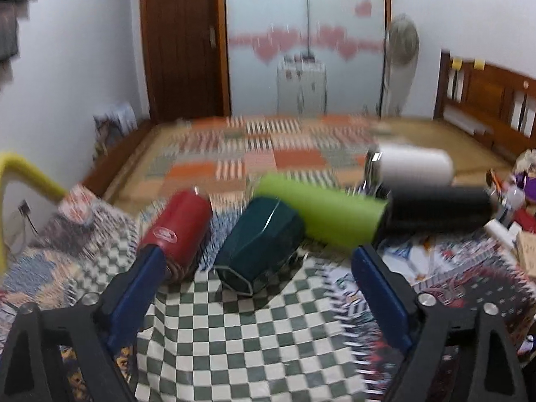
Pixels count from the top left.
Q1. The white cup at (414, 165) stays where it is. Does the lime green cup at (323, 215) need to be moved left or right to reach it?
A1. right

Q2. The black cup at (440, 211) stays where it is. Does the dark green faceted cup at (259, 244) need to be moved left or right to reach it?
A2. right

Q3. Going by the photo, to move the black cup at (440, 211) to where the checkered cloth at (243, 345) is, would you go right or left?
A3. left

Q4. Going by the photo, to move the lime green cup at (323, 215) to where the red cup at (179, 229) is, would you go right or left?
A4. left

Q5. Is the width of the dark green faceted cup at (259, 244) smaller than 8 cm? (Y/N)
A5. Y

